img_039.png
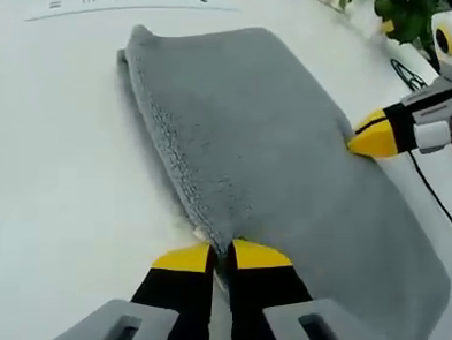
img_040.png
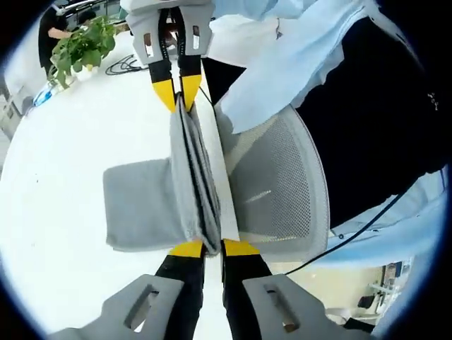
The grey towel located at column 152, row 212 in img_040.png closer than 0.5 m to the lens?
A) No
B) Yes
B) Yes
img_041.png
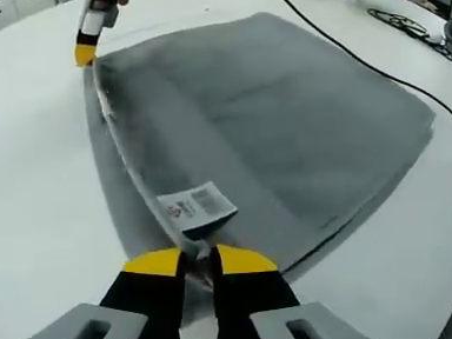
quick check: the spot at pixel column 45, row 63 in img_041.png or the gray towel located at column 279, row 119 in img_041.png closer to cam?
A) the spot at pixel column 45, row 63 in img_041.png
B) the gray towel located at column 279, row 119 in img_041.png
B) the gray towel located at column 279, row 119 in img_041.png
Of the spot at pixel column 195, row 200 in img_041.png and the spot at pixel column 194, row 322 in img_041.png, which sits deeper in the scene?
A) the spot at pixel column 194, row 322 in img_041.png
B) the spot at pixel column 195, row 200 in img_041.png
B) the spot at pixel column 195, row 200 in img_041.png
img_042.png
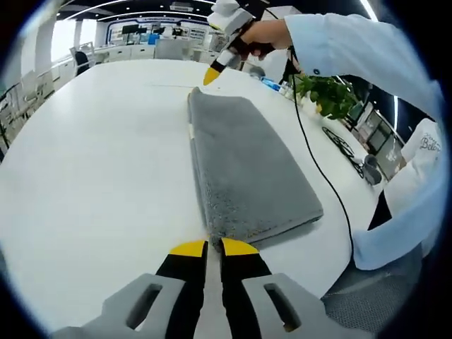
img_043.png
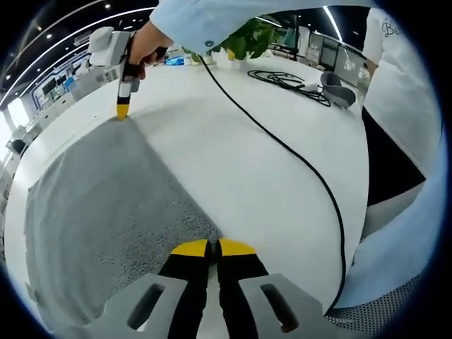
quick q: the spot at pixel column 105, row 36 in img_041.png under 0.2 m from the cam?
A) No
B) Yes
A) No
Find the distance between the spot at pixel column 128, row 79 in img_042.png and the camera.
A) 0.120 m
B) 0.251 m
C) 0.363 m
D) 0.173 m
C) 0.363 m
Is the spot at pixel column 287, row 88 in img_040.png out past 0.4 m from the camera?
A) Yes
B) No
B) No
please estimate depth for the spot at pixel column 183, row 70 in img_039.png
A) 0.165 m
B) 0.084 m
A) 0.165 m
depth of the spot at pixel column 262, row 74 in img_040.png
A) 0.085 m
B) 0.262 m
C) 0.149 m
B) 0.262 m
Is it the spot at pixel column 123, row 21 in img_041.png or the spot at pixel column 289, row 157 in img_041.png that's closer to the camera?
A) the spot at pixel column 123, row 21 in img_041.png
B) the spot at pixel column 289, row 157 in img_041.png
B) the spot at pixel column 289, row 157 in img_041.png
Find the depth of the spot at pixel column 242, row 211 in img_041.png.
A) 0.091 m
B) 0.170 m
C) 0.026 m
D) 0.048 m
B) 0.170 m
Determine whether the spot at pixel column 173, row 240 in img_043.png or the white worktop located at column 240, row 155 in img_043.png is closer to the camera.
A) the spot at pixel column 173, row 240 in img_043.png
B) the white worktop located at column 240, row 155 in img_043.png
A) the spot at pixel column 173, row 240 in img_043.png
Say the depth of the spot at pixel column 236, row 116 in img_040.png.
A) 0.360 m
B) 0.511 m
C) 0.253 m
A) 0.360 m
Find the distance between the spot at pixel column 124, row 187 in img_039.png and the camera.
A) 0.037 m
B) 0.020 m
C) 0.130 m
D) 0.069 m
C) 0.130 m
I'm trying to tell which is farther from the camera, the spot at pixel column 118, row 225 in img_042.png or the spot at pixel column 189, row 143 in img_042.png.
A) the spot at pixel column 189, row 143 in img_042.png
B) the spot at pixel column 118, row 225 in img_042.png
A) the spot at pixel column 189, row 143 in img_042.png
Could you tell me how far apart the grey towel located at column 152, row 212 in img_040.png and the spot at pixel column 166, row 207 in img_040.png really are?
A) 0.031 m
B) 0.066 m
A) 0.031 m
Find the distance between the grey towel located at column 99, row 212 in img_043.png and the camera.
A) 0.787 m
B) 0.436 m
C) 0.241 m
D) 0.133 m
D) 0.133 m
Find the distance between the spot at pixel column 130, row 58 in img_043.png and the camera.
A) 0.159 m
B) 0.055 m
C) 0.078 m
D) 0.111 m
A) 0.159 m
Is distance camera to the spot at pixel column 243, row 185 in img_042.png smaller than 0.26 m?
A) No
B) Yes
B) Yes
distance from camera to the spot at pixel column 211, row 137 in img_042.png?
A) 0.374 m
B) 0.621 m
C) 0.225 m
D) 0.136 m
C) 0.225 m
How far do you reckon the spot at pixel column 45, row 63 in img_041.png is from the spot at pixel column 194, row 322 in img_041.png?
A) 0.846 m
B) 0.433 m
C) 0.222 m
B) 0.433 m
